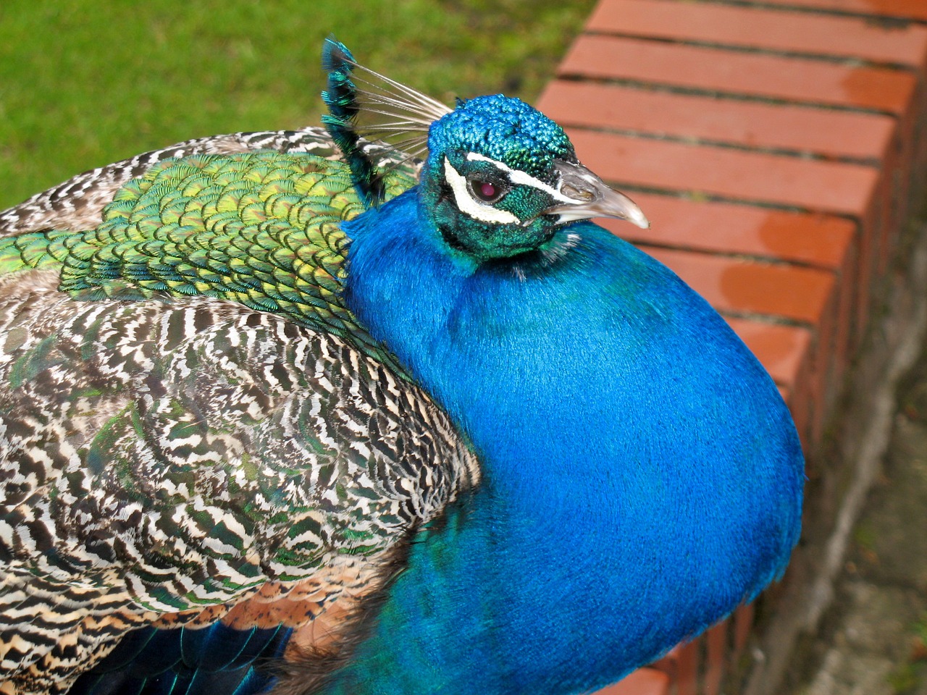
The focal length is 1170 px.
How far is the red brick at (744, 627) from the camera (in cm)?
240.3
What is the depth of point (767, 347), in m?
2.396
